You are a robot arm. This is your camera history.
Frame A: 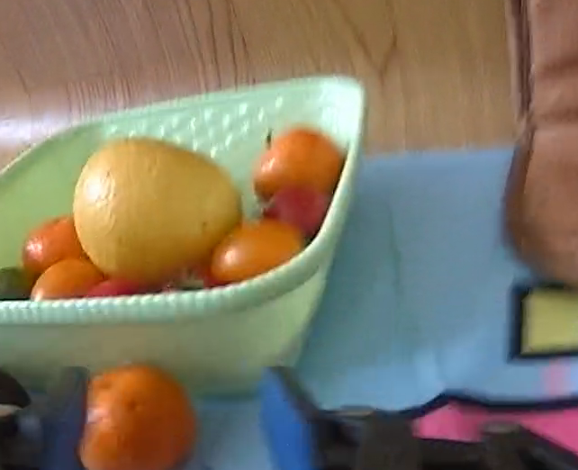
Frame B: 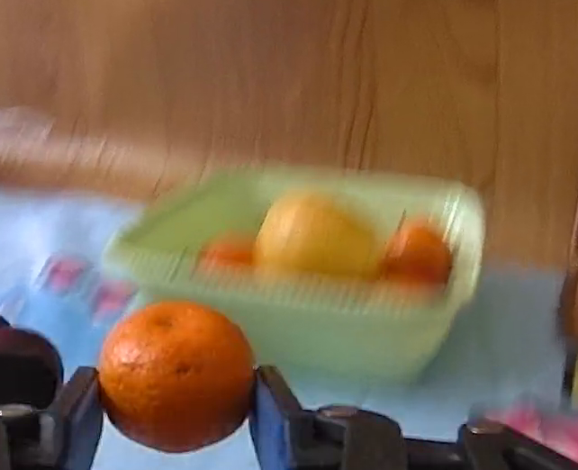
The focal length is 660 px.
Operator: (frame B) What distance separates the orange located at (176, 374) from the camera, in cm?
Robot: 12.6cm
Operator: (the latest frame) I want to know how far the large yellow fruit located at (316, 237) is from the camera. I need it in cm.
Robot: 32.8cm
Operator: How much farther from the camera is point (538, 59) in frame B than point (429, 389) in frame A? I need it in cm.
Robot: 22.0cm
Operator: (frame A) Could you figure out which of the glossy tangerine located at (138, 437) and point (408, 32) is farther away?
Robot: point (408, 32)
